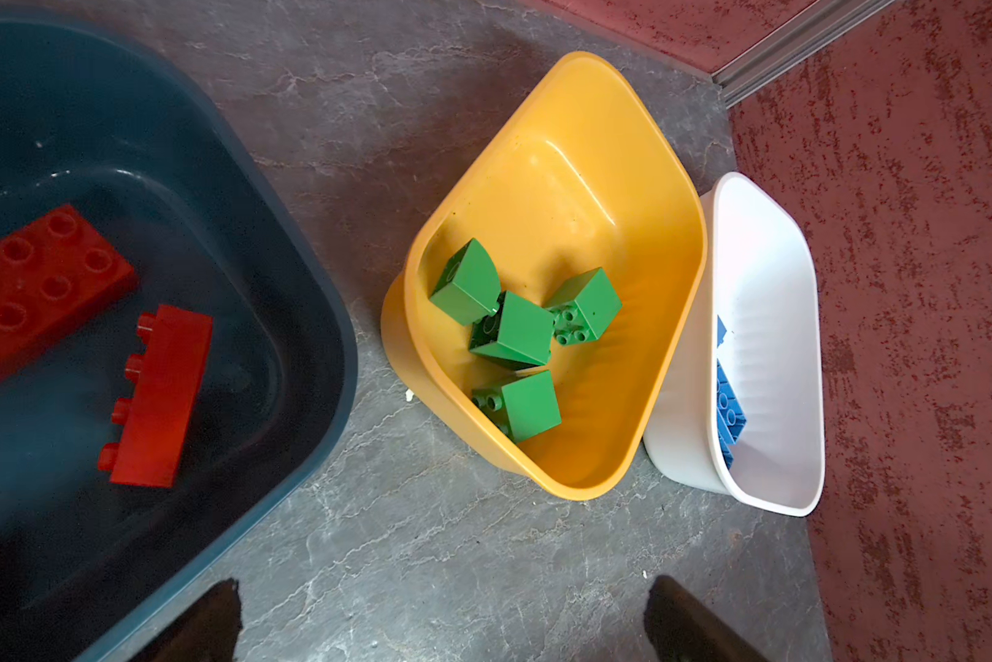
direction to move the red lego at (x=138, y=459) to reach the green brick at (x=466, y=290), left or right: right
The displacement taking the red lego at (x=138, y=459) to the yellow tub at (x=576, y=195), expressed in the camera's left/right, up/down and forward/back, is 21.7 centimetres to the right, 15.7 centimetres up and 17.8 centimetres forward.
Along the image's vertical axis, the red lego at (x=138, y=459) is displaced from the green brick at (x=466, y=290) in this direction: down.
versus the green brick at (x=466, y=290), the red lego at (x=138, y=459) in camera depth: closer
